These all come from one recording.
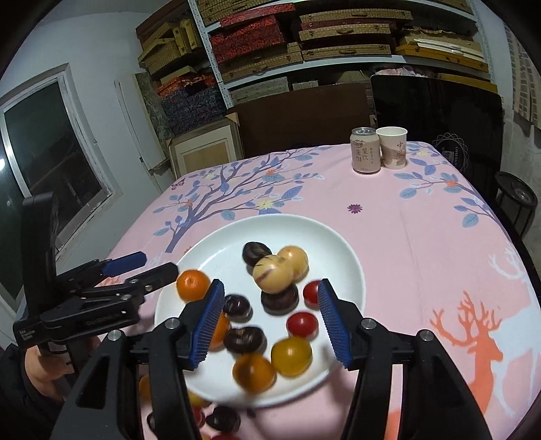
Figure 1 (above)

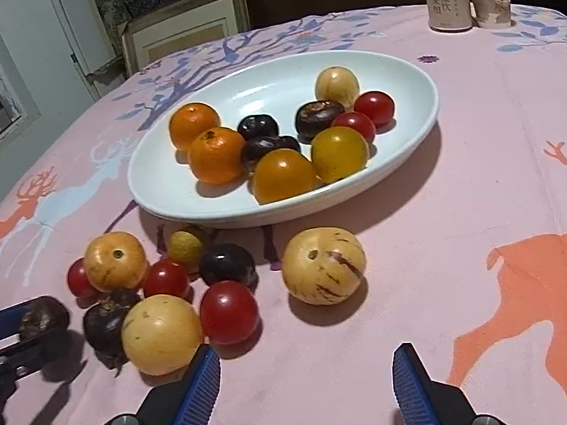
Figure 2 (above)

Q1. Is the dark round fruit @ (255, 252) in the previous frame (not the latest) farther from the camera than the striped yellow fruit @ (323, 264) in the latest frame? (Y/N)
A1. Y.

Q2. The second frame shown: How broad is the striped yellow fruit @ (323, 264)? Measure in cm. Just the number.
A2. 4.0

